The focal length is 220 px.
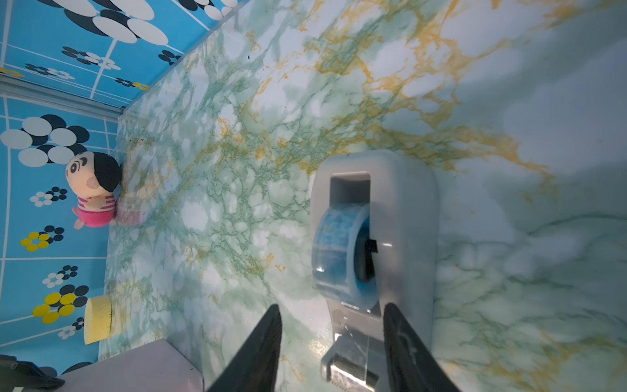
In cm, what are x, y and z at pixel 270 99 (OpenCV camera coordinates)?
(-5.6, -8.7, 21.9)

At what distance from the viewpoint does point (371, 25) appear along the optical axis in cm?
15.8

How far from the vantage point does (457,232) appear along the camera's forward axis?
118 mm

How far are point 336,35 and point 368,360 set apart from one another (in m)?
0.206

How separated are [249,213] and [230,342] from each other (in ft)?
0.427

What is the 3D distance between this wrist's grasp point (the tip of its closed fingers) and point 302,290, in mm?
89

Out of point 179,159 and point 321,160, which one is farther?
point 179,159

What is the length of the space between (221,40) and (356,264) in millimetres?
327

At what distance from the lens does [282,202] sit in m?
0.199

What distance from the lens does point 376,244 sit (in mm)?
95

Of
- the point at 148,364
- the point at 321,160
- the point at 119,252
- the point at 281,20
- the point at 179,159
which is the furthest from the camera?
the point at 119,252

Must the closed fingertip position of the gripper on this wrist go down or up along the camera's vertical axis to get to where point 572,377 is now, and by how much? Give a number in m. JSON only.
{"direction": "down", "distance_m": 0.023}

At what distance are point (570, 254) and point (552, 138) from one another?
4.8 cm

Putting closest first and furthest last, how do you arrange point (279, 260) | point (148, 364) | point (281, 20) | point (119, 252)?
point (279, 260)
point (281, 20)
point (148, 364)
point (119, 252)

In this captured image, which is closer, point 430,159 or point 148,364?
point 430,159

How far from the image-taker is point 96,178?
0.514 meters

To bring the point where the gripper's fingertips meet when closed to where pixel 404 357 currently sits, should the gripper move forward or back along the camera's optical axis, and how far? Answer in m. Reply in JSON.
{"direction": "back", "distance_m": 0.029}

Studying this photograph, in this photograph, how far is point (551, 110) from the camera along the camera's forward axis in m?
0.100

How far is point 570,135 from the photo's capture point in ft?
0.315

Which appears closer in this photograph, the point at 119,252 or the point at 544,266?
the point at 544,266

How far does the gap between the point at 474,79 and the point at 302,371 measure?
0.221 meters

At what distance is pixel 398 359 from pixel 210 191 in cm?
27.1

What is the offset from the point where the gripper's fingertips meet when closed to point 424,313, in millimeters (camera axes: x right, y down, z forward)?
(48, 6, 14)

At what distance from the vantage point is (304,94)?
19.2cm

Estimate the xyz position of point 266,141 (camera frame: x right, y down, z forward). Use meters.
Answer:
(-0.059, -0.047, 0.218)

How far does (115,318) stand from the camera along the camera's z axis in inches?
19.47

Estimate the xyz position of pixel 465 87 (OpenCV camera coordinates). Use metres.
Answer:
(0.077, -0.054, 0.121)
